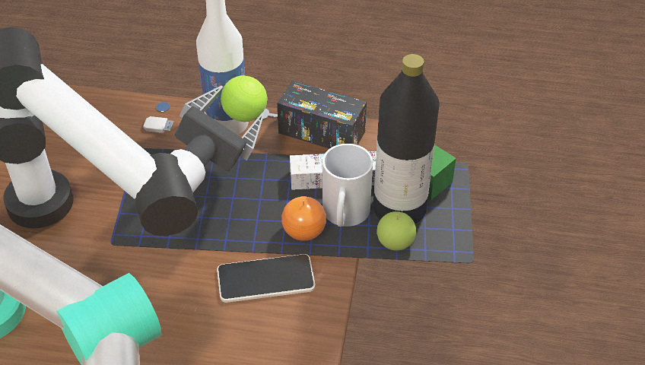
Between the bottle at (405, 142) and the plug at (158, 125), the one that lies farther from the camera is the plug.
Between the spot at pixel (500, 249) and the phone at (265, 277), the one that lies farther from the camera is the spot at pixel (500, 249).
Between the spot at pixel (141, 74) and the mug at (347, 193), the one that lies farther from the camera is the spot at pixel (141, 74).
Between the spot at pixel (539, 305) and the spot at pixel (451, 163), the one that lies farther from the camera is the spot at pixel (539, 305).
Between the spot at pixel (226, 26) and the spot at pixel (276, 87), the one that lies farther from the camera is the spot at pixel (276, 87).
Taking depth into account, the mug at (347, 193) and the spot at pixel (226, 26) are 0.3 metres apart.
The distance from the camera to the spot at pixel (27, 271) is 1.2 metres.
